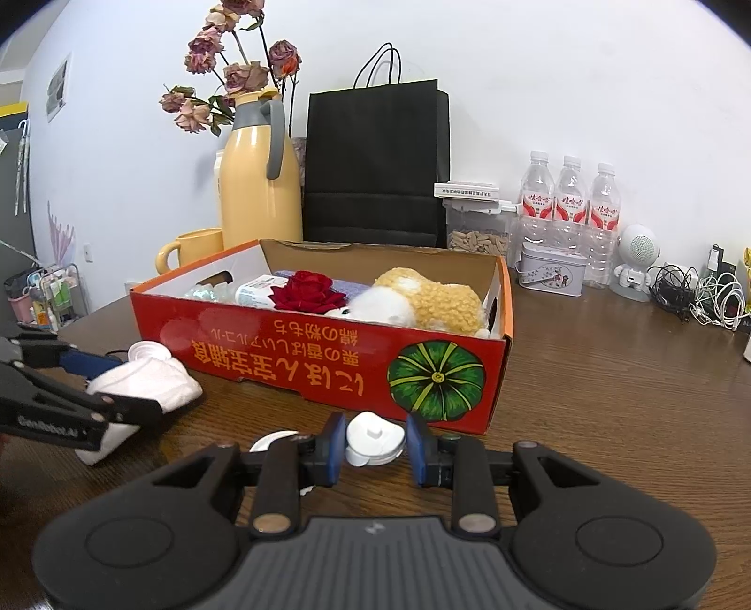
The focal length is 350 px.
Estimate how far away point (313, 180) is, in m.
0.596
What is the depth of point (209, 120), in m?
0.529
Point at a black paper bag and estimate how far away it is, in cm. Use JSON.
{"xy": [379, 145], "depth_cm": 52.5}
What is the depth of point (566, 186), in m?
0.507
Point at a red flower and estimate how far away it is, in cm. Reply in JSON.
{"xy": [309, 293], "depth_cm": 27.0}
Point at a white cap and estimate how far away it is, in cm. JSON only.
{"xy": [374, 439], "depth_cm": 13.7}
